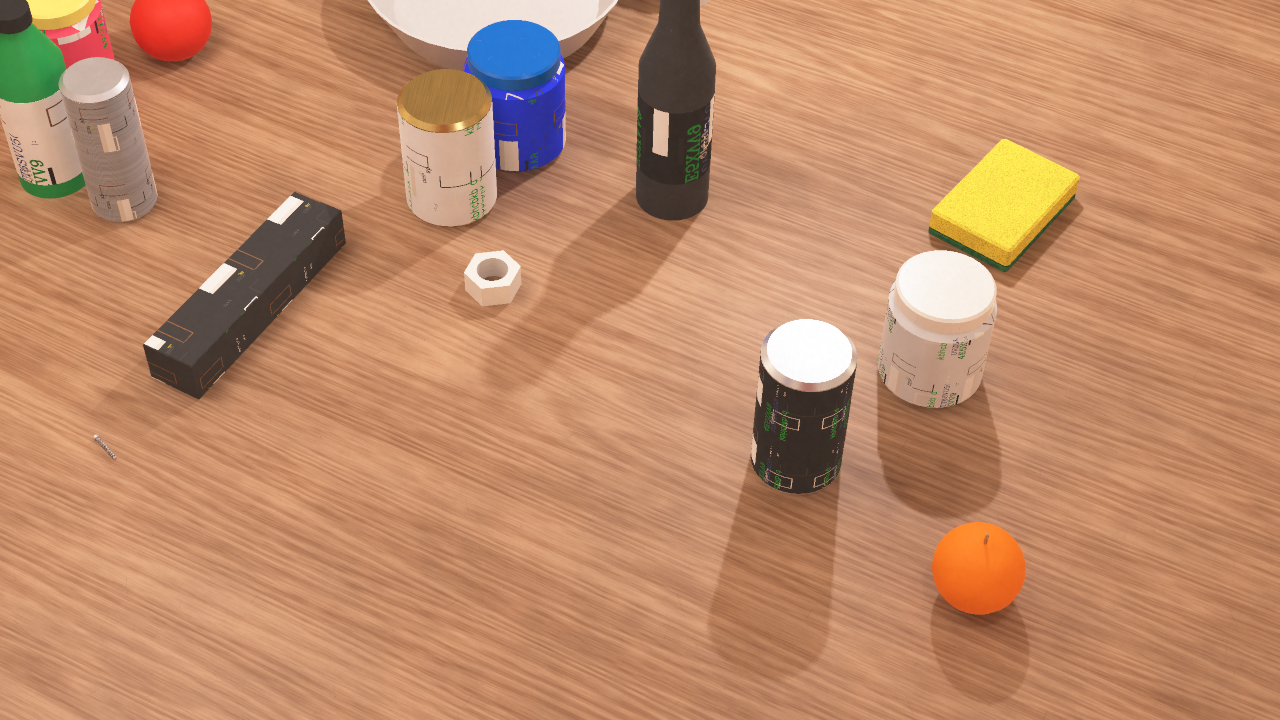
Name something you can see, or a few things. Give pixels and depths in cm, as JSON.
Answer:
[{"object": "jar", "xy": [522, 91], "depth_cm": 152.7}]

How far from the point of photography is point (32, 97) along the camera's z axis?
58.37 inches

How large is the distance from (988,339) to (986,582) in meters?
0.21

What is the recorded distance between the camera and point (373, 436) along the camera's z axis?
55.21 inches

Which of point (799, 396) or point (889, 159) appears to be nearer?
point (799, 396)

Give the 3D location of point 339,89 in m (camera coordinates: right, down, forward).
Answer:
(-0.261, -0.235, 1.657)

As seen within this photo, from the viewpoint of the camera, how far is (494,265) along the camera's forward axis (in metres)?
1.50

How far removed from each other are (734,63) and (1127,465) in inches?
20.66

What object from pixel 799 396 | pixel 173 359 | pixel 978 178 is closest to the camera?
pixel 799 396

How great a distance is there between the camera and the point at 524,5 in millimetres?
1732

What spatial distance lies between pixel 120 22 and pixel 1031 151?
81.1 centimetres

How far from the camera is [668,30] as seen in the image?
1.43 m

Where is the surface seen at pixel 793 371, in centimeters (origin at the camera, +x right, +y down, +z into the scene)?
(10.4, 0.8, 128.9)

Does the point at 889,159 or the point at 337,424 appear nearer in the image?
the point at 337,424

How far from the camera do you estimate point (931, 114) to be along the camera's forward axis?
5.411 feet

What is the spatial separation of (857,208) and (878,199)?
21mm

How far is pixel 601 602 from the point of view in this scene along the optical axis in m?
1.31

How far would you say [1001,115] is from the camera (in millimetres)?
1650
